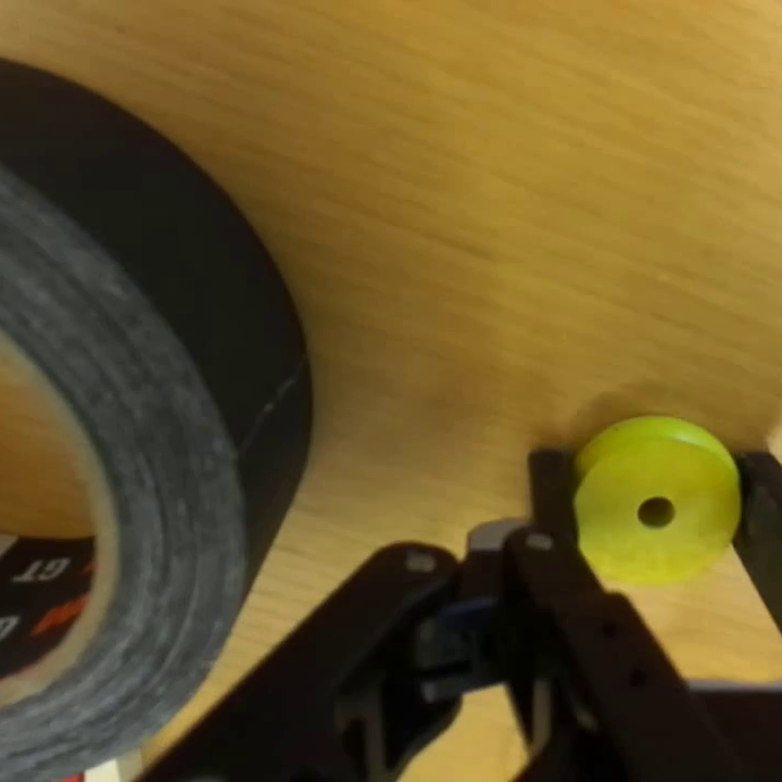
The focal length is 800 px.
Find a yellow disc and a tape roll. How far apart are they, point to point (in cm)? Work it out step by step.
Yellow disc: pixel (654, 468), depth ≈ 15.8 cm
Tape roll: pixel (8, 199), depth ≈ 9.7 cm
Gap in the image plane ≈ 9.7 cm
Depth gap = 15.8 - 9.7 = 6.1 cm
Straight-line distance = √(gap in the image plane² + depth gap²) = √(9.7² + 6.1²) = 11.5 cm
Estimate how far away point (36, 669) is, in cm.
12.9
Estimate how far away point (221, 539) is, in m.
0.119
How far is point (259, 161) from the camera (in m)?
0.143
